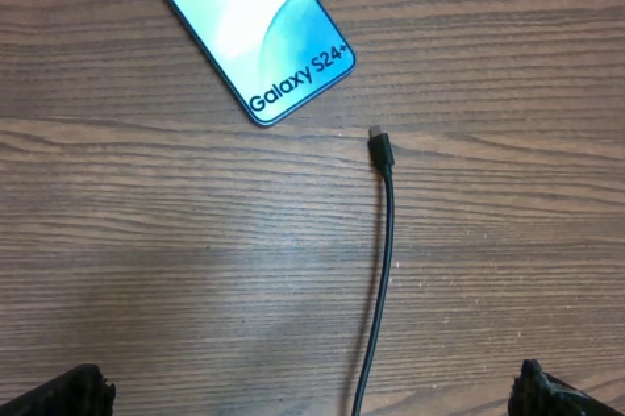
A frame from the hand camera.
<question>Approach-axis distance from fingertips to the slim rectangular phone seen at column 271, row 41, please. Answer in centimetres. Round it. Answer in JSON.</question>
<answer>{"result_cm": 20}</answer>
<question>Is the tool tip left of the slim rectangular phone seen at column 271, row 41? Answer in JSON.</question>
<answer>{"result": false}</answer>
<question>gripper cam: up or down to line up with the slim rectangular phone seen at column 271, row 41? Answer in JSON.</question>
<answer>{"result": "up"}</answer>
